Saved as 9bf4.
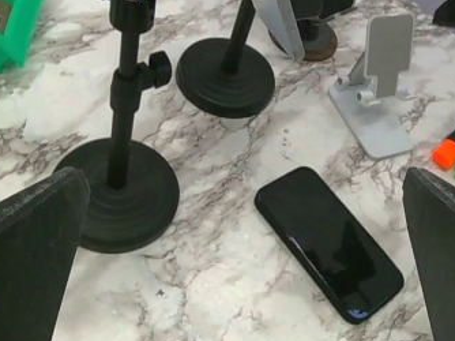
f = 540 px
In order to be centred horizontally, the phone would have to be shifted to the left.
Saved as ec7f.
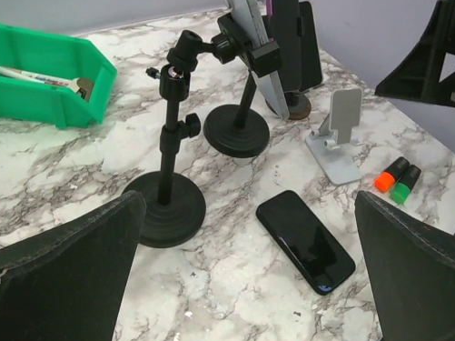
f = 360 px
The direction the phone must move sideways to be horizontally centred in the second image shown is left.
